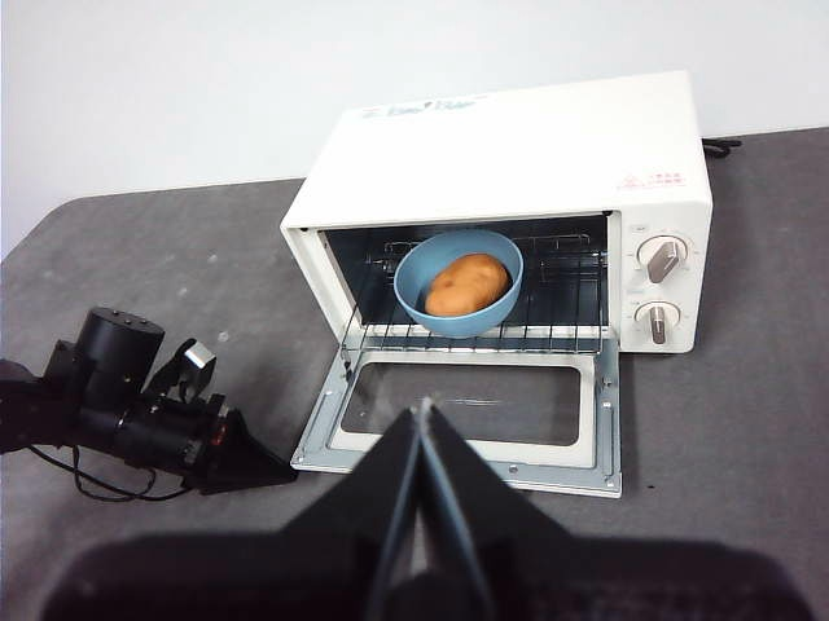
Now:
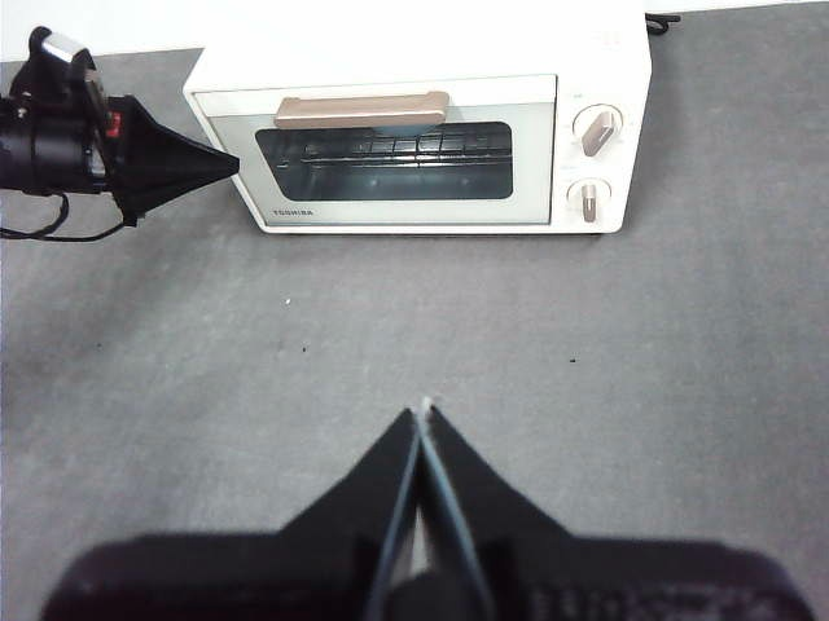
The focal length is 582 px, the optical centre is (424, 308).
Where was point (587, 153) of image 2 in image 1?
[653, 279]
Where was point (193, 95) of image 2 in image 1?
[288, 230]
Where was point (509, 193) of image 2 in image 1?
[576, 315]
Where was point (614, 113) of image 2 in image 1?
[678, 243]
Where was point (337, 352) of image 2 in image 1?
hidden
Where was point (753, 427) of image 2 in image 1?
out of view
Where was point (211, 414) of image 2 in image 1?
hidden
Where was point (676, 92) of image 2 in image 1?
[742, 212]
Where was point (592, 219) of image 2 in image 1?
[662, 340]
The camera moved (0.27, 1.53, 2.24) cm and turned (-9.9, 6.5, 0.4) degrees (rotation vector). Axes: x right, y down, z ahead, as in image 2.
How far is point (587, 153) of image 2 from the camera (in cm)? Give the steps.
Same point in image 1: (653, 279)
Lens distortion: small
Corrected for the turn = (653, 279) rotated by (9.9, -6.5, -0.4) degrees = (583, 178)
Parallax in y = 178 − 153 = 25 px
Pixels from centre = 178 − 308 = -130 px
Depth = (focal length × move down − pixels from centre × move ahead) ÷ parallax = (582 × 1.53 − (-130) × 2.24) ÷ 25 = (890.46 − (-291.2)) ÷ 25 = 1181.66 ÷ 25 = 47.3 cm
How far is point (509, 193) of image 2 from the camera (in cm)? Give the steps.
Same point in image 1: (576, 315)
Lens distortion: small
Corrected for the turn = (576, 315) rotated by (9.9, -6.5, -0.4) degrees = (508, 214)
Parallax in y = 214 − 193 = 21 px
Pixels from centre = 214 − 308 = -94 px
Depth = (focal length × move down − pixels from centre × move ahead) ÷ parallax = (582 × 1.53 − (-94) × 2.24) ÷ 21 = (890.46 − (-210.56)) ÷ 21 = 1101.02 ÷ 21 = 52.4 cm
